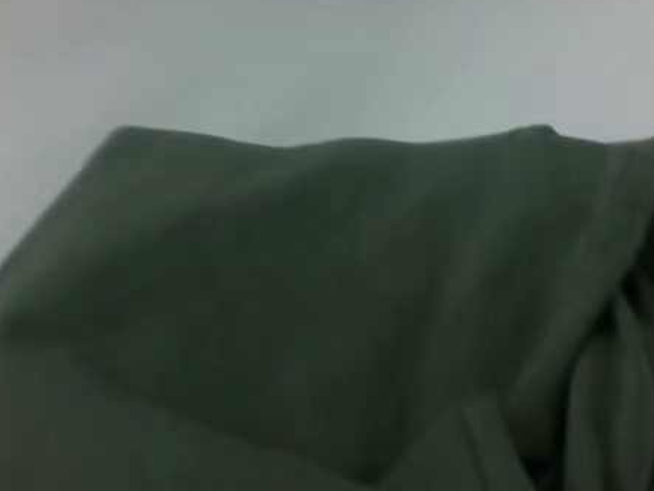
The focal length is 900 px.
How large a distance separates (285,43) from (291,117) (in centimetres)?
10.4

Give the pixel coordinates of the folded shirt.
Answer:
(286, 374)

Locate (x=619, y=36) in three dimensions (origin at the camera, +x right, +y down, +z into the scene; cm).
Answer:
(13.5, -9.7, 42.7)

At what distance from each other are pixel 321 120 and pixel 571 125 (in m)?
0.134

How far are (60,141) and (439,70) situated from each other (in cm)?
25.9

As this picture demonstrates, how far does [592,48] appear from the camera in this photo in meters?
0.427

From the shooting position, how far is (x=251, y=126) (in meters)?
0.486

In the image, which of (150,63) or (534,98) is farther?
(150,63)

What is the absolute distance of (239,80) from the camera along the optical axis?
1.781ft

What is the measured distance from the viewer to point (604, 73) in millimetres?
407

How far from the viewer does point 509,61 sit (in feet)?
1.460

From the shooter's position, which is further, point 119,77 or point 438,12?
point 119,77

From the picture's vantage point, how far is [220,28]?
0.628 meters

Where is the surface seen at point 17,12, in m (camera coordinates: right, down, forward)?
(-0.301, -0.226, 0.863)

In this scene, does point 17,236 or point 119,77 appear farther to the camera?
point 119,77

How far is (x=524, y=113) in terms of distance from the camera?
404 mm

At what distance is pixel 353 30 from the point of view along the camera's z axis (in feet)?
1.779

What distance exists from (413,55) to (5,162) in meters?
0.278
